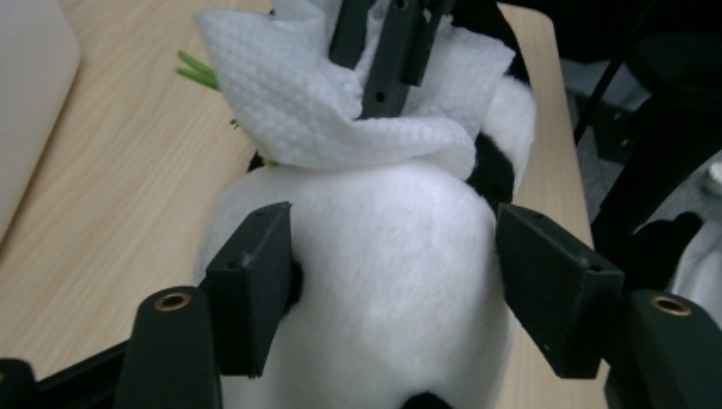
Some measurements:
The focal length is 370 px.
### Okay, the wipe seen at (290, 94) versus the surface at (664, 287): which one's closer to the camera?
wipe seen at (290, 94)

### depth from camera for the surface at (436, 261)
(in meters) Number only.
0.103

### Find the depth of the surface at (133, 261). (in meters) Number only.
0.217

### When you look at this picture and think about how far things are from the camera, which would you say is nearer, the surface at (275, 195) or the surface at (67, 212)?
surface at (275, 195)

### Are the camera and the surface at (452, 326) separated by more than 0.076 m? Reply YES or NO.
YES

